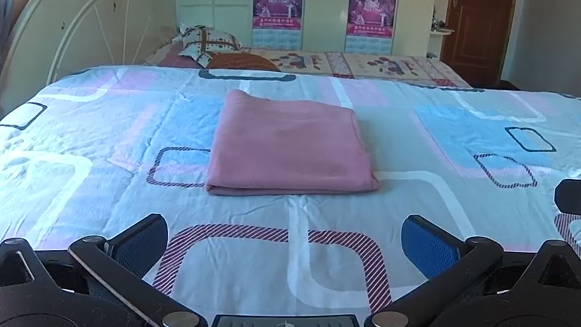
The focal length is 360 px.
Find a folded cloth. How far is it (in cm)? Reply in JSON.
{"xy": [290, 147], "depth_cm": 54.7}
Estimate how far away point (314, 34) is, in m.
2.76
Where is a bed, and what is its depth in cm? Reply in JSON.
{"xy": [452, 145], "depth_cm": 64.1}
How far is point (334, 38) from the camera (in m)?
2.78
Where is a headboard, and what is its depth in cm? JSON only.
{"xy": [90, 11], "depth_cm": 124.7}
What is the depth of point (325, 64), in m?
2.06
